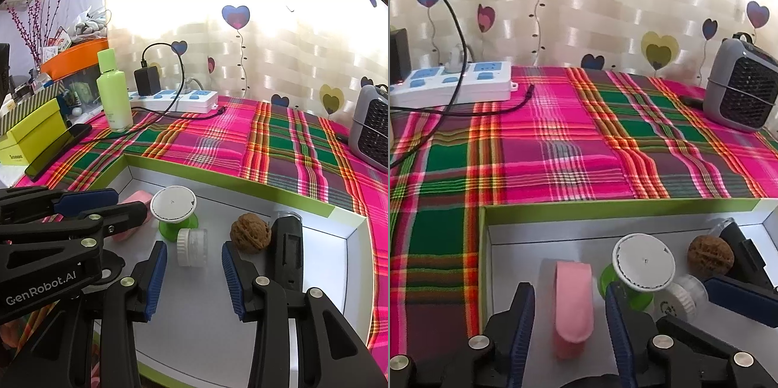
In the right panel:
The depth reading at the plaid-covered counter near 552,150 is 0.229 metres.
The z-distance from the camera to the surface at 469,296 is 0.130 metres.
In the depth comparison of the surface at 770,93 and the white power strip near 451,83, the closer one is the white power strip near 451,83.
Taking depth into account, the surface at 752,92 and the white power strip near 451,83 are 0.383 metres apart.
